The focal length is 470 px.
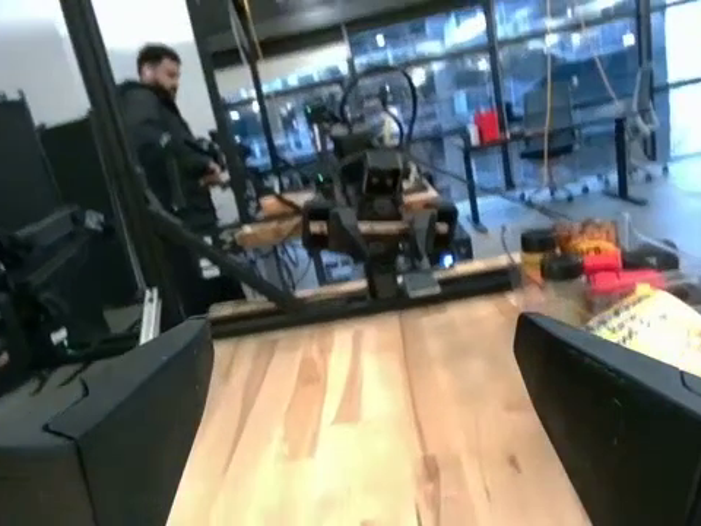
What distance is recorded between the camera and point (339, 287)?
0.895 m

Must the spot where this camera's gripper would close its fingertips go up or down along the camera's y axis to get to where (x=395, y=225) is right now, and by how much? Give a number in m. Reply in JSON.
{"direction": "up", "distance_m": 0.062}

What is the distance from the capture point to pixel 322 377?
59.3 cm

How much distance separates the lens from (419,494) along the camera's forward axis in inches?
14.98

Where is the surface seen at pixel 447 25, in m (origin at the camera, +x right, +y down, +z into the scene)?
(0.842, -2.065, 4.144)

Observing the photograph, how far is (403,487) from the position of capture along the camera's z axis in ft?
1.281

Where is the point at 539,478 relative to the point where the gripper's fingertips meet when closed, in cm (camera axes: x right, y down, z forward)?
(14.0, 14.9, 26.4)

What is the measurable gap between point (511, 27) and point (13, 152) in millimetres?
3992

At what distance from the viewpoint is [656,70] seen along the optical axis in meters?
4.340

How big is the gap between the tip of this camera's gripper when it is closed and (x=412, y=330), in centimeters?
57.7

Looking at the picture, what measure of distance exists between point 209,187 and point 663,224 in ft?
10.722

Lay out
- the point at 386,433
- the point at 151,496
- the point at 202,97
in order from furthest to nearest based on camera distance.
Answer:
the point at 202,97, the point at 386,433, the point at 151,496

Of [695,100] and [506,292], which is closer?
[506,292]

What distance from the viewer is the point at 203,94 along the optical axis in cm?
222.6

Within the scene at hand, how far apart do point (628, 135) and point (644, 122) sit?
256 mm

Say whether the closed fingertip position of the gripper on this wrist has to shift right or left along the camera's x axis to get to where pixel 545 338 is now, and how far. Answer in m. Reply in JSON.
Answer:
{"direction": "right", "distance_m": 0.036}

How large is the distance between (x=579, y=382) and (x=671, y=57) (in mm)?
5401

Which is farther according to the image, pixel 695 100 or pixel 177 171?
pixel 695 100

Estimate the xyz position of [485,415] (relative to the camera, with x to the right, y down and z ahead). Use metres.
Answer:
(0.128, 0.146, 0.459)

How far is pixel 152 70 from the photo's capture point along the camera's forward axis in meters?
2.009

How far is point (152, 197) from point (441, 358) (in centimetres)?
49.3

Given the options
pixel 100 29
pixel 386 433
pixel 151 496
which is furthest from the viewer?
pixel 100 29

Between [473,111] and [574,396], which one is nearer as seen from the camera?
[574,396]

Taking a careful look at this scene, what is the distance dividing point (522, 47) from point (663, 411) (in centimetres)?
476.8

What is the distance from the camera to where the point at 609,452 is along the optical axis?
85 millimetres

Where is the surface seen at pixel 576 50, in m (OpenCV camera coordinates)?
(1.973, -1.861, 4.205)

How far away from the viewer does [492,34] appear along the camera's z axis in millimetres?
4173
